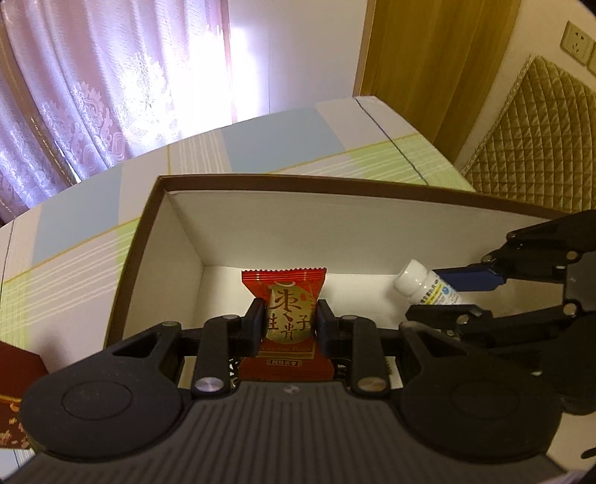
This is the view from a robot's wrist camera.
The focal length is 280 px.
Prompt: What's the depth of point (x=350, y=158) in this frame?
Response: 333 millimetres, roughly.

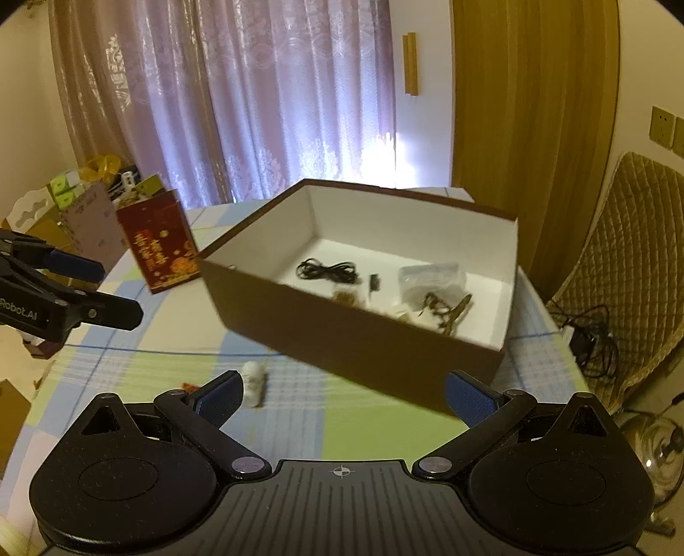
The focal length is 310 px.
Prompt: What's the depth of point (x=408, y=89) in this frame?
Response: 901 millimetres, roughly.

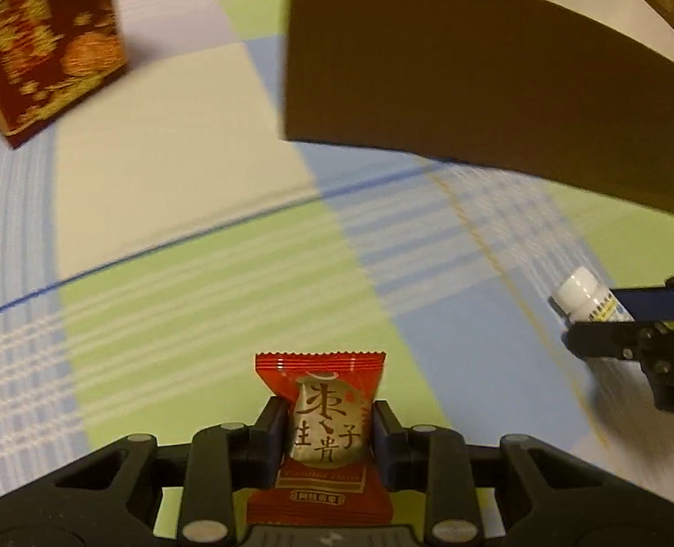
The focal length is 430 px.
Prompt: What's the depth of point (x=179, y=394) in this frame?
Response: 165 millimetres, roughly.

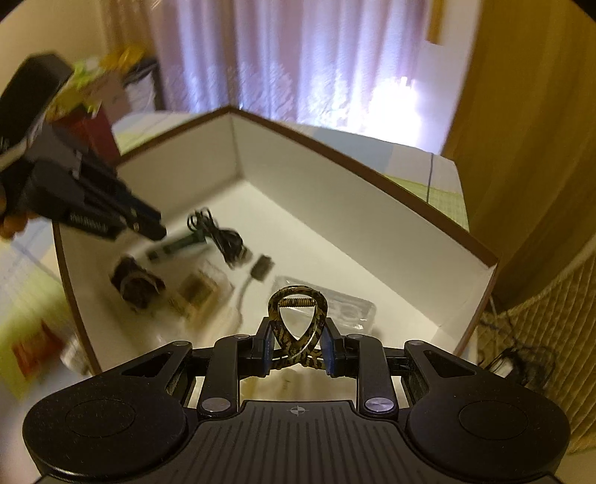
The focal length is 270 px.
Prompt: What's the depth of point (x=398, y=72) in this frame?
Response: 988 millimetres, roughly.

